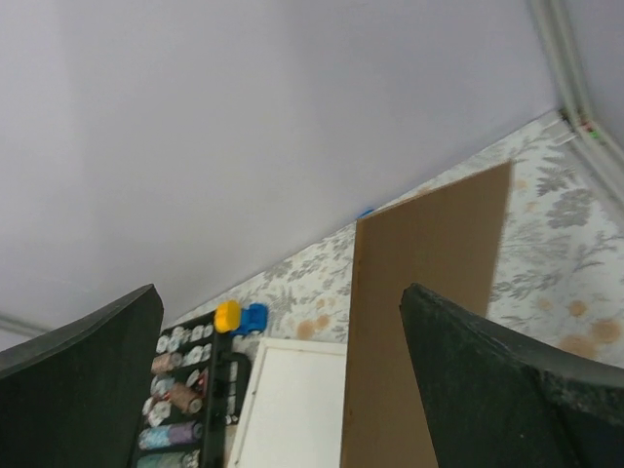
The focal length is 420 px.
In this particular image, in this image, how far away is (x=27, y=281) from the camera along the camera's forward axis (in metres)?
0.857

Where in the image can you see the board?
[405, 244]

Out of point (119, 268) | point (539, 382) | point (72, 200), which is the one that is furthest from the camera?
point (119, 268)

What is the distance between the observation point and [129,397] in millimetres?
112

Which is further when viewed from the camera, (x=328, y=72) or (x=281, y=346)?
(x=281, y=346)

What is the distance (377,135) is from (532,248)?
0.285 m

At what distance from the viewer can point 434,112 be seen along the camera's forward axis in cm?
67.9

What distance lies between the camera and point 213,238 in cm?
83.6

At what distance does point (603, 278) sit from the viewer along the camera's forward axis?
0.545 meters

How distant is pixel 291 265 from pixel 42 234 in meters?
0.489

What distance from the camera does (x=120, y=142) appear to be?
633 mm

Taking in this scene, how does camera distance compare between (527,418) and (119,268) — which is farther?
(119,268)

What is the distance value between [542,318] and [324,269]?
1.276ft

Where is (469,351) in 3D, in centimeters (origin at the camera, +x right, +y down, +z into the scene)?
(3.5, 2.6, 9.5)

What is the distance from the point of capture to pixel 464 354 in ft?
0.320

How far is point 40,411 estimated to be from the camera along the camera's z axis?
71 millimetres

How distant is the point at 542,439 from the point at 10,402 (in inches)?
3.35

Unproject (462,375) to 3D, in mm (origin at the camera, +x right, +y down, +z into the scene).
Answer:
(34, 33, 99)
